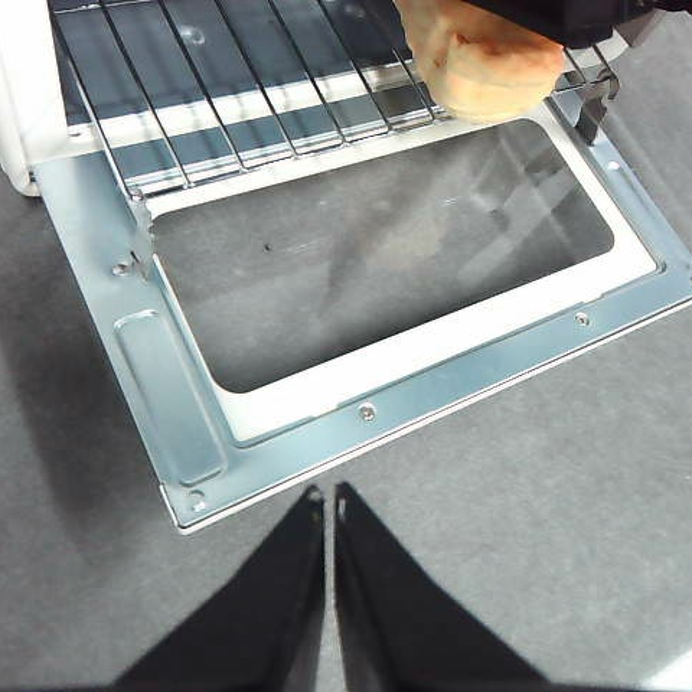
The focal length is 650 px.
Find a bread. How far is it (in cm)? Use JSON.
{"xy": [488, 68], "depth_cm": 26.0}
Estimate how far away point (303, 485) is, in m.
0.29
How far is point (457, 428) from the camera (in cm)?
32.2
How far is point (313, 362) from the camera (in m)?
0.32
